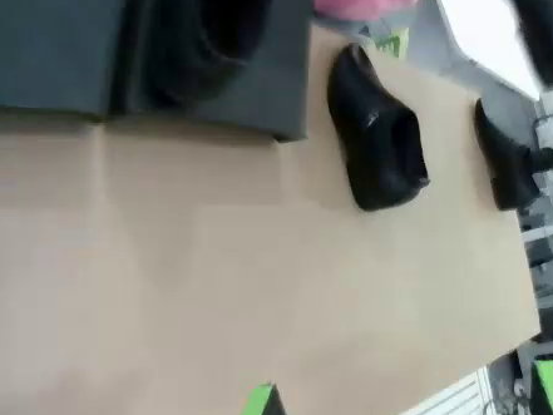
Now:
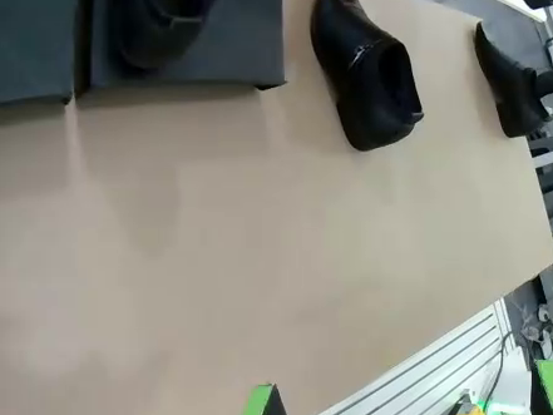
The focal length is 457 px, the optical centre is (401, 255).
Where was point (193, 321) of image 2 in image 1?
[198, 358]
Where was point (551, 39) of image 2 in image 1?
[538, 119]
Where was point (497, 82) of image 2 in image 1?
[493, 157]
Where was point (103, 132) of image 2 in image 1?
[128, 160]
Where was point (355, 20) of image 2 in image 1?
[370, 86]
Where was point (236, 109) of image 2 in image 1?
[254, 158]
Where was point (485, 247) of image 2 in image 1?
[475, 314]
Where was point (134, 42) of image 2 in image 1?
[178, 75]
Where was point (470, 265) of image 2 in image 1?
[460, 330]
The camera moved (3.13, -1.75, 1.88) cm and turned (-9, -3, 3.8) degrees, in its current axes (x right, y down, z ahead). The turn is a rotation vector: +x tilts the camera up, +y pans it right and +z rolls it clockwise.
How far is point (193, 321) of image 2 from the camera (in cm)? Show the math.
Same point in image 1: (198, 358)
Lens distortion: too large to triangulate
Depth by eye ≈ 41.0 cm
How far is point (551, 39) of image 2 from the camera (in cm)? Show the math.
Same point in image 1: (538, 119)
Lens distortion: too large to triangulate
Depth by eye ≈ 426.6 cm
